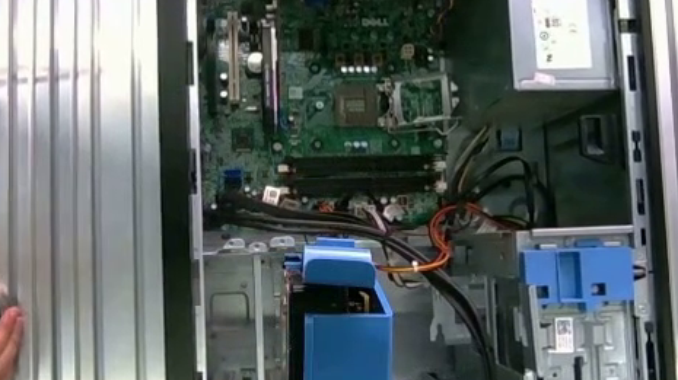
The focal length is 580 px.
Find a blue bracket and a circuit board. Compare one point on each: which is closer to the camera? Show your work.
Blue bracket: pixel (349, 347), depth ≈ 12.4 cm
Circuit board: pixel (365, 89), depth ≈ 56.3 cm
Depths: 12.4 < 56.3
Answer: blue bracket
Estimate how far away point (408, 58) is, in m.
0.57
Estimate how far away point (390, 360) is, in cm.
12.5
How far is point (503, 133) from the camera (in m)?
0.58
